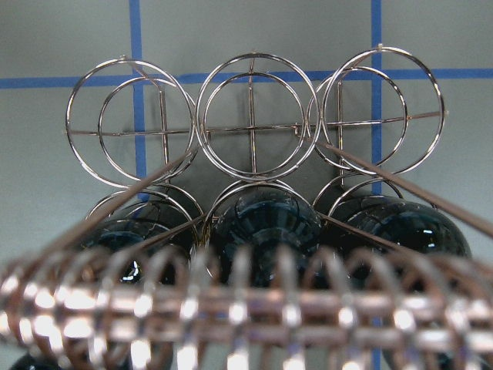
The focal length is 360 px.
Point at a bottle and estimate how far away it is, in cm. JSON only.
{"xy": [266, 217], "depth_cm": 19.1}
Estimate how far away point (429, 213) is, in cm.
20.4
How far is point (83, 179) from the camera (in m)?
0.357
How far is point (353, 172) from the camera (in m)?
0.358
